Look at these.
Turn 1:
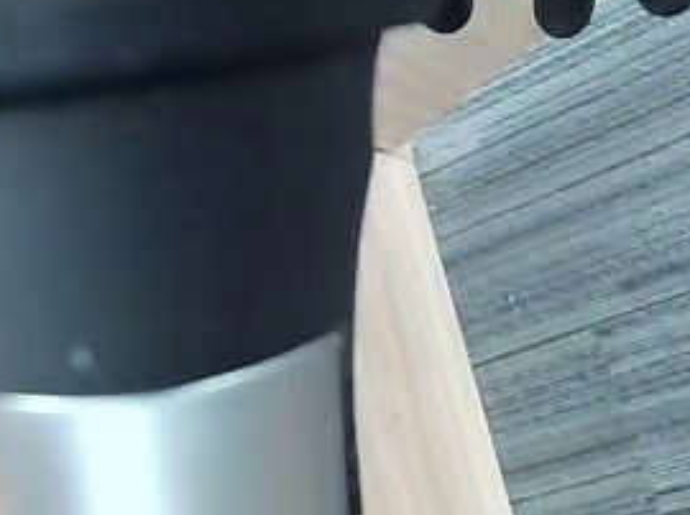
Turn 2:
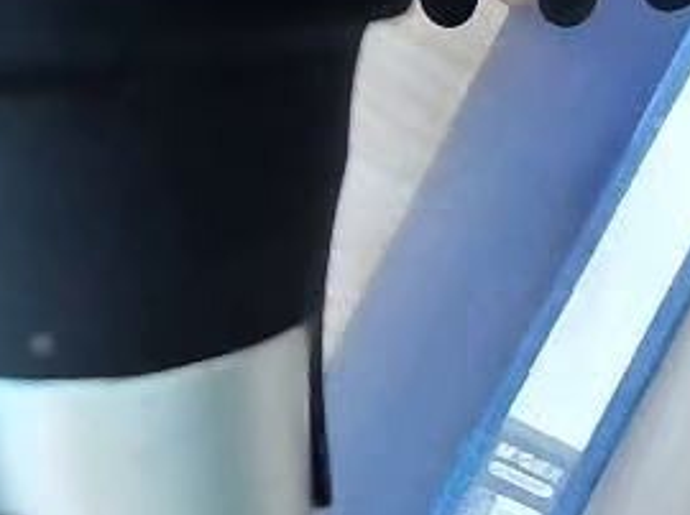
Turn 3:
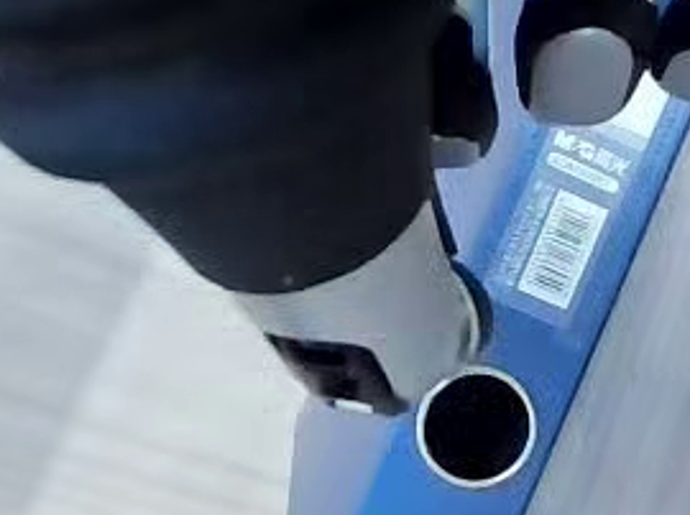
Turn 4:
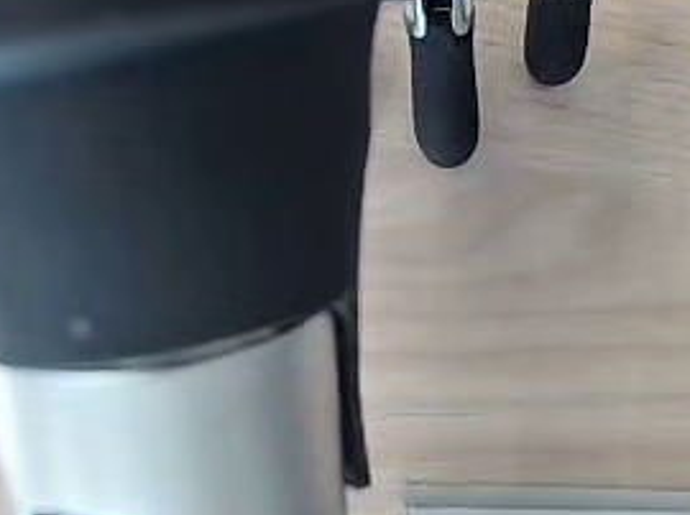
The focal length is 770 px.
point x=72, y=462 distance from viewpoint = 0.065 m.
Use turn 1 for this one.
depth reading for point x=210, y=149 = 0.066 m.
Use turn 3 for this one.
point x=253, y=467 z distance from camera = 0.401 m.
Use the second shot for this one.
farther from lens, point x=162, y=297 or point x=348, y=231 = Point x=348, y=231.
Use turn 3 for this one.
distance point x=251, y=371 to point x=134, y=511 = 0.085 m.
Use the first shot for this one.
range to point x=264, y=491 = 0.073 m.
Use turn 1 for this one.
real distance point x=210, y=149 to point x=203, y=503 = 0.031 m.
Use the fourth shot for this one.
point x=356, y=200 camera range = 0.069 m.
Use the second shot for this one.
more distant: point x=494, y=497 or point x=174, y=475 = Point x=494, y=497.
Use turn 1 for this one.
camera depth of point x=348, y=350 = 0.079 m.
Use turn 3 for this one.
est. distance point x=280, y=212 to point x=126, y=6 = 0.022 m.
